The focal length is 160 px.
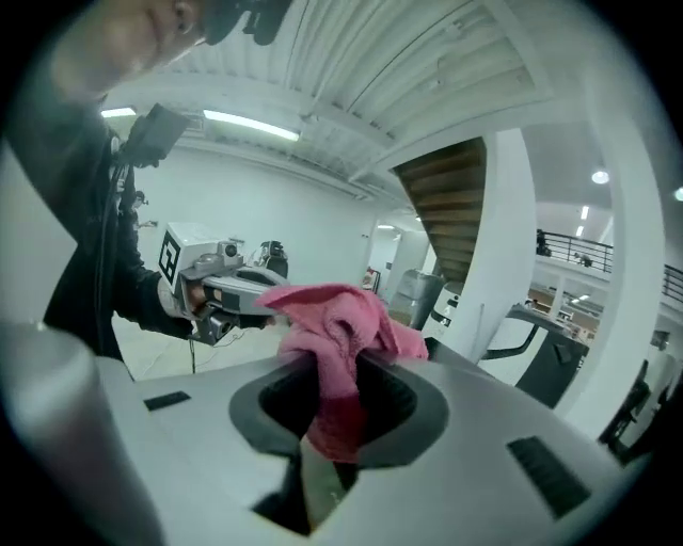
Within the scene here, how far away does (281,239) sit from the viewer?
119.03 inches

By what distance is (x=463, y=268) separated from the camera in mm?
2448

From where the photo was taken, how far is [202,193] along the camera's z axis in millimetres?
2252

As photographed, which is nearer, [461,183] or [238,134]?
[461,183]

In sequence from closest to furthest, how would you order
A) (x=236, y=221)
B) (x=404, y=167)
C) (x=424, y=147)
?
(x=424, y=147) → (x=404, y=167) → (x=236, y=221)

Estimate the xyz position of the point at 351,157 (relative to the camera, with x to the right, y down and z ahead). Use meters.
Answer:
(0.205, -1.845, 2.317)

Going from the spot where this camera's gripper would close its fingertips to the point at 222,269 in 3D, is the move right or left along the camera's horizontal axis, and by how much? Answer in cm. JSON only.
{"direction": "left", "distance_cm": 13.8}

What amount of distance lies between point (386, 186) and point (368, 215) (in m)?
0.936

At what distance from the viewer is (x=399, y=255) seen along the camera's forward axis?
4116 mm

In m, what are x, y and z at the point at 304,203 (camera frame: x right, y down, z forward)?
(-0.682, -1.327, 3.023)

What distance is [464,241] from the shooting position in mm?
2112

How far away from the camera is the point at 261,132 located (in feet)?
6.594

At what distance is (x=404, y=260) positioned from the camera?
390.8 centimetres

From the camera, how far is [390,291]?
4252 mm

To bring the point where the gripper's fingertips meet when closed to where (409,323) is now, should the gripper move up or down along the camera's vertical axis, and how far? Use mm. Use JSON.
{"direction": "down", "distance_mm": 714}

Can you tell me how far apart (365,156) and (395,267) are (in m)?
2.855

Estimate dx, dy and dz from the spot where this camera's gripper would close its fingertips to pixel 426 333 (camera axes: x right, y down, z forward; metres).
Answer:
(1.100, 0.741, 1.695)

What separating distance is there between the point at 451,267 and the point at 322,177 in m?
2.935

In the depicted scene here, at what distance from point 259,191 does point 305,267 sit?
5.732ft

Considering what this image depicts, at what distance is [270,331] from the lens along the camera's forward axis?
2.183 m

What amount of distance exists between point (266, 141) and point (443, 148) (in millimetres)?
2773

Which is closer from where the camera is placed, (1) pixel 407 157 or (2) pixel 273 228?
(1) pixel 407 157

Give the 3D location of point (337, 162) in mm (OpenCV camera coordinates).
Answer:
(-24, -1952, 2610)

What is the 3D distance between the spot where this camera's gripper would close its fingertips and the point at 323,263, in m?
3.398

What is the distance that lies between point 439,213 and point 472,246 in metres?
0.726

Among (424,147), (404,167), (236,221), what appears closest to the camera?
(424,147)

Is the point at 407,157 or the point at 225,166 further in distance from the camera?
the point at 225,166
